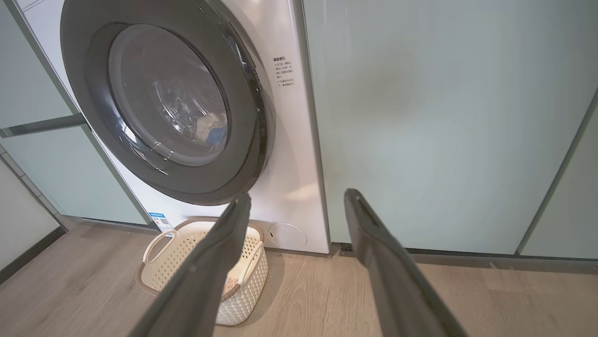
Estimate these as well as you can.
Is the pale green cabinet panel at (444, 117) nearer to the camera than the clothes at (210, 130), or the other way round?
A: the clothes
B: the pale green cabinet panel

B: the pale green cabinet panel

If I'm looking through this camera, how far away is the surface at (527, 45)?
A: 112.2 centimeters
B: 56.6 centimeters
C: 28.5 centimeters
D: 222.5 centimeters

C: 28.5 centimeters

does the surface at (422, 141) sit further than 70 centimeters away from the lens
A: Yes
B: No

B: No

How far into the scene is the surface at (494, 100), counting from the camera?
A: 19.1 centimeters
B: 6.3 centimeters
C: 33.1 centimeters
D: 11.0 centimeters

C: 33.1 centimeters

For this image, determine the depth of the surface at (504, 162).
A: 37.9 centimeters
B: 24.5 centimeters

A: 37.9 centimeters

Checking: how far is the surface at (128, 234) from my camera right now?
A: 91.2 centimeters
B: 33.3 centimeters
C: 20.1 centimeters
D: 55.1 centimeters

A: 91.2 centimeters

